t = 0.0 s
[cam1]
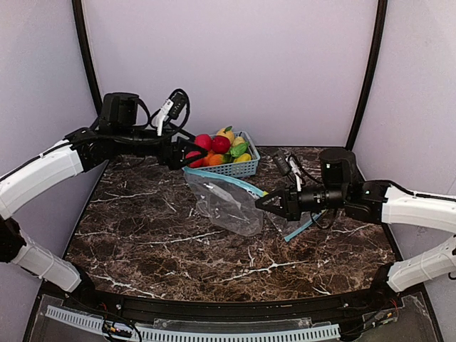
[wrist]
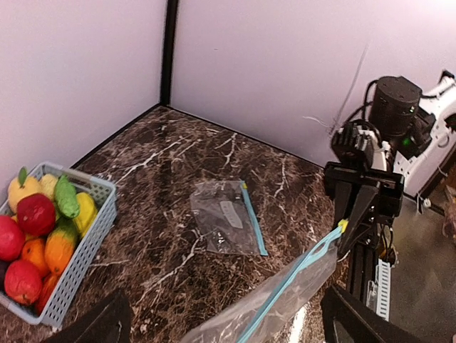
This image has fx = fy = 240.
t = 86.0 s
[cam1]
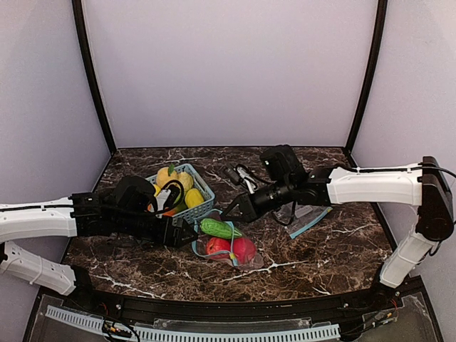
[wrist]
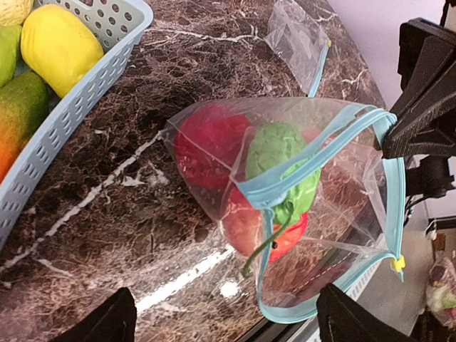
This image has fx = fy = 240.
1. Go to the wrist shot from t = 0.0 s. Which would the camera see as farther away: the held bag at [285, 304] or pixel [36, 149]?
pixel [36, 149]
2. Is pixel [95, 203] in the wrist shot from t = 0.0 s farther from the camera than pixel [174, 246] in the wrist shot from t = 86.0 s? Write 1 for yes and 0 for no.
1
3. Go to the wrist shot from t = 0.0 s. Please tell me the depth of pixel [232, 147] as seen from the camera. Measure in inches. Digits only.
28.4
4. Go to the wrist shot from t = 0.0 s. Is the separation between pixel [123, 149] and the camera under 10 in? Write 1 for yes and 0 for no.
0
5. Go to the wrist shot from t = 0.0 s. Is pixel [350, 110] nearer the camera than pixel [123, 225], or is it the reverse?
pixel [123, 225]
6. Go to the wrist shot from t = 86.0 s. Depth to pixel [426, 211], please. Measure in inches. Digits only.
23.0
